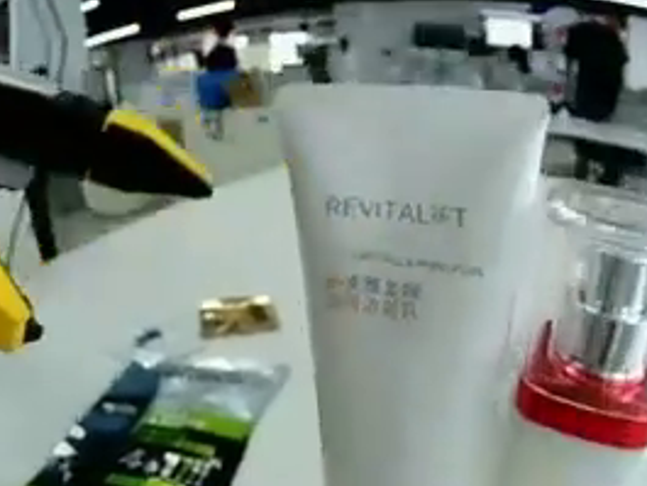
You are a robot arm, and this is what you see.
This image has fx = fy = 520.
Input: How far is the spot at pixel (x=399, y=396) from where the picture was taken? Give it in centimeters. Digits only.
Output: 12.0
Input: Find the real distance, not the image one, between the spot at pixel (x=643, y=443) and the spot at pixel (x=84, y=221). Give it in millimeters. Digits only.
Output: 3984
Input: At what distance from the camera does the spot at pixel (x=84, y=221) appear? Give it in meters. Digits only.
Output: 3.612
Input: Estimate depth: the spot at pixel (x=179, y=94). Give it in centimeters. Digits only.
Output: 314.5
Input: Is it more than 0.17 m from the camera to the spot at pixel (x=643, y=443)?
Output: No.
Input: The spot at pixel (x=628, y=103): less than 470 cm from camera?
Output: Yes.
